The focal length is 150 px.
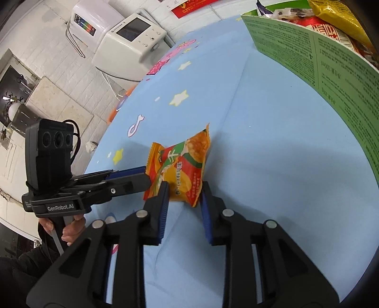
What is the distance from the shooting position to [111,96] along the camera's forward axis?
929 mm

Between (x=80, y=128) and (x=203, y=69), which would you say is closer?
(x=203, y=69)

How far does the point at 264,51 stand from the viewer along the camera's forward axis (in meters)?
0.15

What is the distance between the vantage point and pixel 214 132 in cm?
15.6

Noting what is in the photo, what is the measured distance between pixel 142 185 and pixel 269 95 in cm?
16.7

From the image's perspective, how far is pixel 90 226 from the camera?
6.1cm

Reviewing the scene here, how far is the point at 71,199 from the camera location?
8.8 cm

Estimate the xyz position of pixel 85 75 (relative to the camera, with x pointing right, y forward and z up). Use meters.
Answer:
(-0.679, 0.748, 0.511)

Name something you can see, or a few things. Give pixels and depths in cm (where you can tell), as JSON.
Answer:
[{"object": "green snack box", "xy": [331, 66]}, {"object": "white appliance", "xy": [128, 40], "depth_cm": 47.5}]

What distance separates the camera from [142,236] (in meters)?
0.07

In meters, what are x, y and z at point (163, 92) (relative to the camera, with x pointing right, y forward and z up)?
(-0.043, 0.297, 0.123)

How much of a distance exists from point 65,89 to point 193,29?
866 mm

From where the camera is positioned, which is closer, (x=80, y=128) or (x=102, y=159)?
(x=102, y=159)

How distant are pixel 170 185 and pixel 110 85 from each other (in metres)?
1.06

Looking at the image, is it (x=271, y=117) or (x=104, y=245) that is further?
(x=271, y=117)

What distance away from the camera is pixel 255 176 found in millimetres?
107

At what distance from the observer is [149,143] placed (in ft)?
0.74

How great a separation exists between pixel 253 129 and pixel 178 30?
28.03 inches
